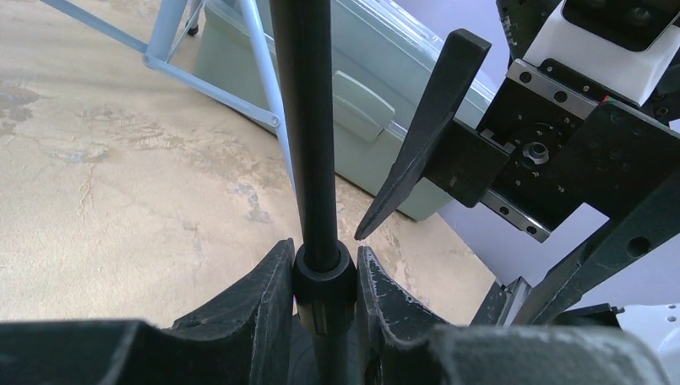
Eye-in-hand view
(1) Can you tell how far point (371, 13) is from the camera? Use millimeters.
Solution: 422 millimeters
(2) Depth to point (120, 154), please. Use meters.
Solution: 0.342 meters
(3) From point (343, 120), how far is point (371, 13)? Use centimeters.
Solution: 12.9 centimeters
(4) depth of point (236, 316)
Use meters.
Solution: 0.077 meters
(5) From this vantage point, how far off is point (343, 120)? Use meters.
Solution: 0.465 meters
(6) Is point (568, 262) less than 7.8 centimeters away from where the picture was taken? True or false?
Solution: false
